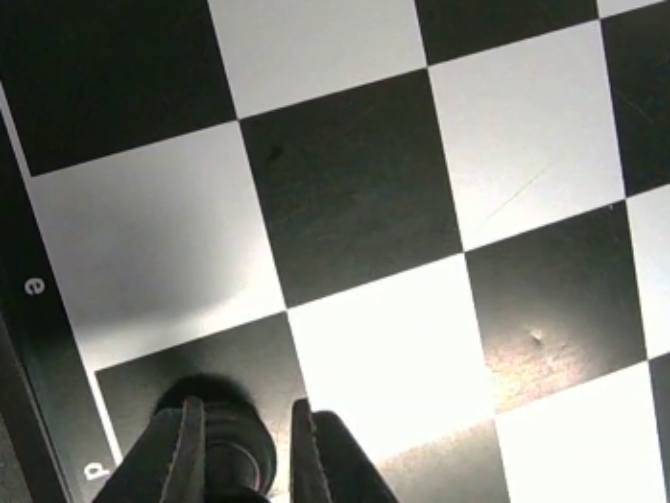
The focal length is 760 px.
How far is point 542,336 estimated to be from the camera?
0.139 m

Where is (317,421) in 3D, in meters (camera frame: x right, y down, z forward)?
(-0.002, 0.019, 0.085)

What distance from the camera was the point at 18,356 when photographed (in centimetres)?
10.9

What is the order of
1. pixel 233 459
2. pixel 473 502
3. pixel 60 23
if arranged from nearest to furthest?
1. pixel 233 459
2. pixel 60 23
3. pixel 473 502

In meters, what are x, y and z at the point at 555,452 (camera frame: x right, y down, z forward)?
(0.040, 0.036, 0.146)

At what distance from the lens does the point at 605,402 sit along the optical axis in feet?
0.481

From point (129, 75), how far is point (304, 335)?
0.163 feet

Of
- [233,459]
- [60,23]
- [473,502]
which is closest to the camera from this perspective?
[233,459]

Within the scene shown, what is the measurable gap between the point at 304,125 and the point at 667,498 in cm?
10.4

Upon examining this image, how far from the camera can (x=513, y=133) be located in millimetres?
127

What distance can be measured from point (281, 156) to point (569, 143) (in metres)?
0.050

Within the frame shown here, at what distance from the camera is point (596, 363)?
144 mm

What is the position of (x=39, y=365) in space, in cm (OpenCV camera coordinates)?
(-4.5, 1.7, 11.2)

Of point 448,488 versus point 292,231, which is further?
point 448,488

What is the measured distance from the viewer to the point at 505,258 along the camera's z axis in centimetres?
13.2

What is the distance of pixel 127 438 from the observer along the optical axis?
119 mm

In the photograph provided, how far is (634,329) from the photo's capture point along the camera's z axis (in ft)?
0.475

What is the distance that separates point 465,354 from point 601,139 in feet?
0.142

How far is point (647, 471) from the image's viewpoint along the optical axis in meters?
0.154

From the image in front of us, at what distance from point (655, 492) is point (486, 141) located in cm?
7.9

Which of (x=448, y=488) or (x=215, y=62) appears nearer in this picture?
(x=215, y=62)

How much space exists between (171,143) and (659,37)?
0.084 m

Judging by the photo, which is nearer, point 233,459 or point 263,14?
point 233,459
